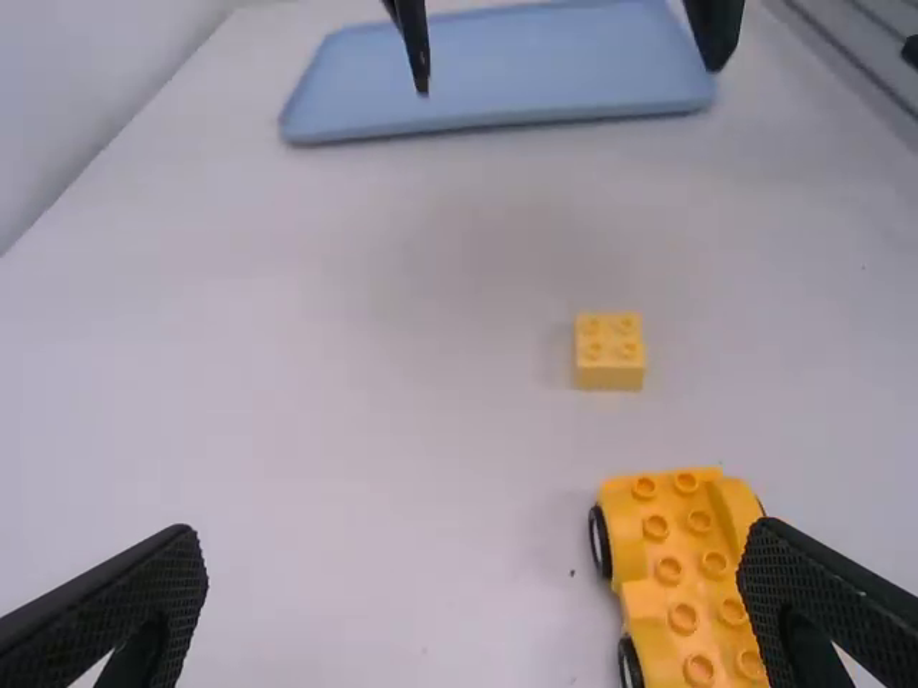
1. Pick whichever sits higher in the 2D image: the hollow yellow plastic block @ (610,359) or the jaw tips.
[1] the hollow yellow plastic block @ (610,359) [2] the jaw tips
[1] the hollow yellow plastic block @ (610,359)
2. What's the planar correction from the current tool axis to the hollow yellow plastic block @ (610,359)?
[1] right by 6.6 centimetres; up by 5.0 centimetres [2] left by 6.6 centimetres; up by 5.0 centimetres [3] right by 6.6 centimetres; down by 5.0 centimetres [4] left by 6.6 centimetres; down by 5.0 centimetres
[3] right by 6.6 centimetres; down by 5.0 centimetres
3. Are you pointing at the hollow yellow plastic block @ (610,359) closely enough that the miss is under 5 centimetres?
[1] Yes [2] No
[2] No
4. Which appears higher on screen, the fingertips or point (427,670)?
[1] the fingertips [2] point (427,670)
[1] the fingertips
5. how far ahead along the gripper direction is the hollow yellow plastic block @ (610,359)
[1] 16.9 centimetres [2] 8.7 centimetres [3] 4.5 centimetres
[1] 16.9 centimetres
